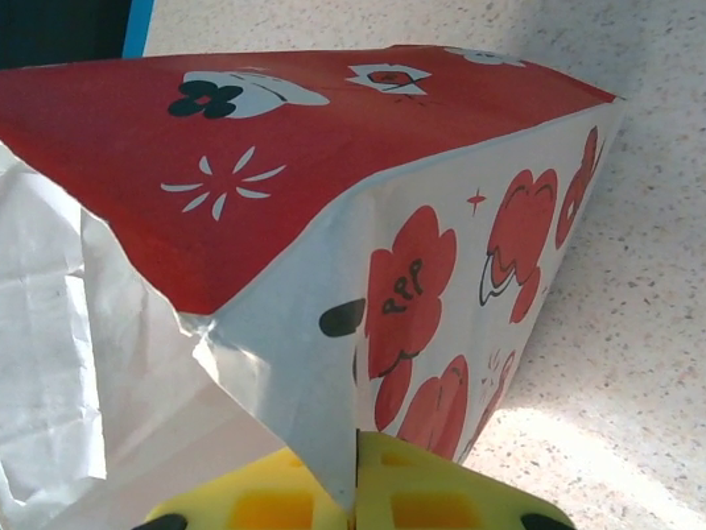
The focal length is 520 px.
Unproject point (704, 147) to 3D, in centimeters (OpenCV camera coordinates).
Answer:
(18.4, -6.2, 27.1)

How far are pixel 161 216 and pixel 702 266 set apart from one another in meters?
0.291

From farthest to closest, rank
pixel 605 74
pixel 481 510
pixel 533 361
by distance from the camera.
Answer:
pixel 533 361, pixel 605 74, pixel 481 510

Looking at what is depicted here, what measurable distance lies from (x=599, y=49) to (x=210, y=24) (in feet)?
1.345

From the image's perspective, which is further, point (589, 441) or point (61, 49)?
point (61, 49)

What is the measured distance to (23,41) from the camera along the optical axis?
620 millimetres

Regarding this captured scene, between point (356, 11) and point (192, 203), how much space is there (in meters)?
0.397

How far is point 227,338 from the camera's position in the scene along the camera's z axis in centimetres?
6.0

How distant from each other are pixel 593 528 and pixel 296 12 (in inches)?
18.18

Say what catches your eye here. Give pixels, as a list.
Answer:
- bag [316, 197]

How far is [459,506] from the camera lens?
2.70 inches

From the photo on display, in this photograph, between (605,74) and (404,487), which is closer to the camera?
(404,487)

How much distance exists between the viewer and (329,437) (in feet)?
0.228

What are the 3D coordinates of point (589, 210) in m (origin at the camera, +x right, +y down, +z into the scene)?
(0.140, -0.032, 0.308)

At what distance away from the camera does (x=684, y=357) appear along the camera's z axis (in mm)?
280

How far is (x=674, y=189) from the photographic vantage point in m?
0.280

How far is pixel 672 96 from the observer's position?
0.279 metres

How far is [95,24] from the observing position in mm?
667
